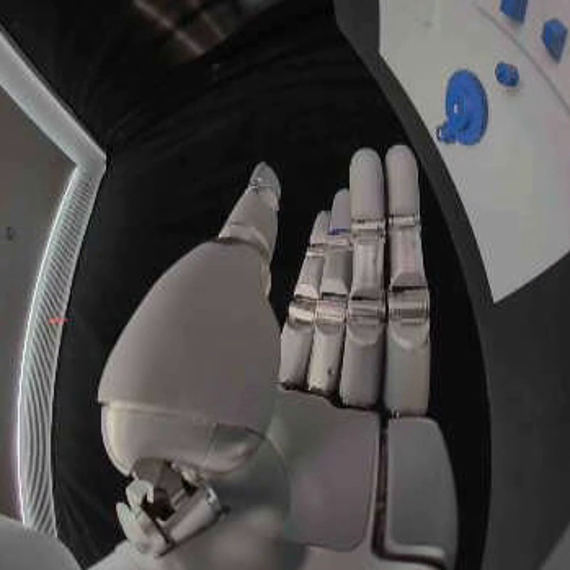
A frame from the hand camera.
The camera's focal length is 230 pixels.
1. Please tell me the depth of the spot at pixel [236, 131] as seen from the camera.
90.4 centimeters.
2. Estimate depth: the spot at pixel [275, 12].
78.1 centimeters.
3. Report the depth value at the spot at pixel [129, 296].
85.9 centimeters.
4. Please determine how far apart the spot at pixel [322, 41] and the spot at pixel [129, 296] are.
142.5 centimeters.
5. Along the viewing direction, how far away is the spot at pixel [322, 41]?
90.9 centimeters.
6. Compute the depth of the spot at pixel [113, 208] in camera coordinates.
106.9 centimeters.
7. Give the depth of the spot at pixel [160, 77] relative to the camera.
97.5 centimeters.
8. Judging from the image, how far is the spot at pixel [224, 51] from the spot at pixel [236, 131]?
48.1 centimeters.
